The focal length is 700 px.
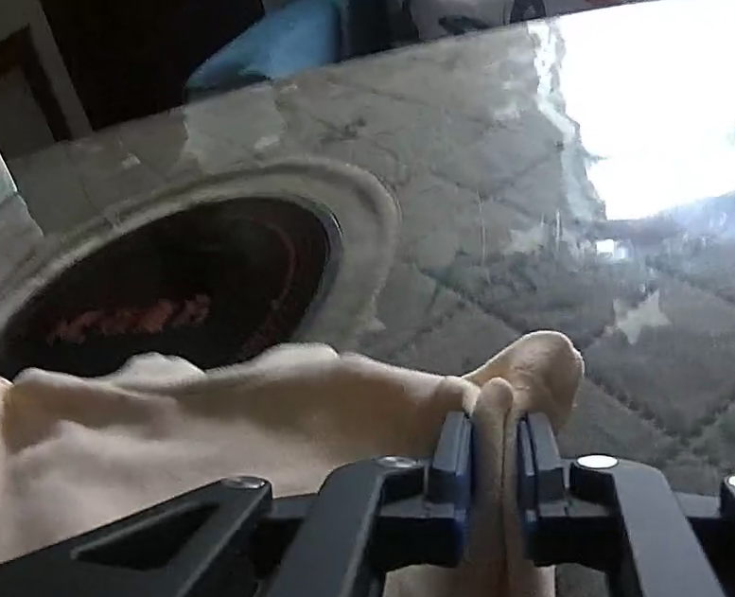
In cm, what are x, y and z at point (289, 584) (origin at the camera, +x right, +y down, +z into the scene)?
(-0.9, 2.9, 6.7)

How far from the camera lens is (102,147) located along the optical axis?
643 millimetres

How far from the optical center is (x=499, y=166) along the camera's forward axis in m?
0.343

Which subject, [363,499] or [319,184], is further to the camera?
[319,184]

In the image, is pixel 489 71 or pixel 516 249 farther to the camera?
pixel 489 71

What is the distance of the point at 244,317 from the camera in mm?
314

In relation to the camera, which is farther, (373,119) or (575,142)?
(373,119)

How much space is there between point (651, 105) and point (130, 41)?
246.1 centimetres

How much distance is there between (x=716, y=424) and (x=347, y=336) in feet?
0.470

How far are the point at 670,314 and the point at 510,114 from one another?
0.206 metres

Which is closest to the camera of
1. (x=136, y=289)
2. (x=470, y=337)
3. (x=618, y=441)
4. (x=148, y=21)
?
(x=618, y=441)

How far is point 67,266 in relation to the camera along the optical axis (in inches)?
17.10

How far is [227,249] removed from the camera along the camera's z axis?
0.375 metres

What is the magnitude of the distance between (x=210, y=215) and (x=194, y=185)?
60mm

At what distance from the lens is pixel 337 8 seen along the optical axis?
1632 mm

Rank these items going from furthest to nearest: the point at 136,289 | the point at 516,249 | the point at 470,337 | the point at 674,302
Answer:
the point at 136,289 → the point at 516,249 → the point at 470,337 → the point at 674,302

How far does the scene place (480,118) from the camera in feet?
1.308

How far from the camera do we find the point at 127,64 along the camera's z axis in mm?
2463

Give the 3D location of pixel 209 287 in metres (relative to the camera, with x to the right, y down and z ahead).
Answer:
(-0.080, -0.005, 0.349)

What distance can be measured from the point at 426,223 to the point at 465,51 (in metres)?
0.251

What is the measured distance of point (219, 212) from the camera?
16.43 inches

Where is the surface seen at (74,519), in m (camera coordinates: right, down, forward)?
(-0.087, 0.063, 0.185)

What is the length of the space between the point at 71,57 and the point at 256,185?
2.315 meters
